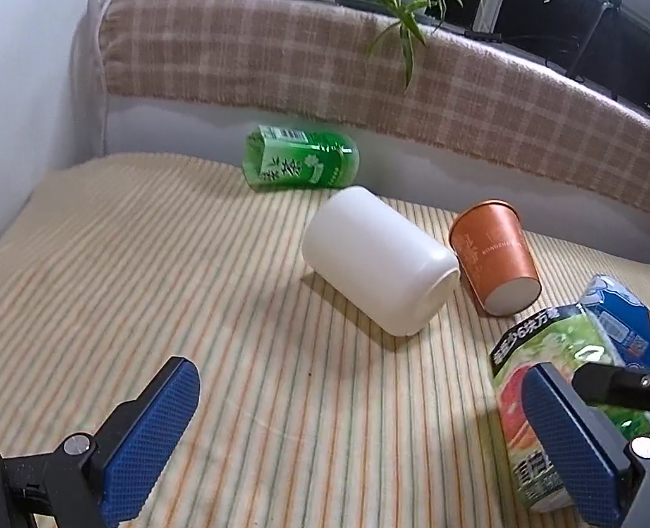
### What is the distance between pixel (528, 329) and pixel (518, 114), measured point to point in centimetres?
31.6

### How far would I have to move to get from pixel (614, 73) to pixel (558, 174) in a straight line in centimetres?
102.0

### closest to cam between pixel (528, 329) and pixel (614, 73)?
pixel (528, 329)

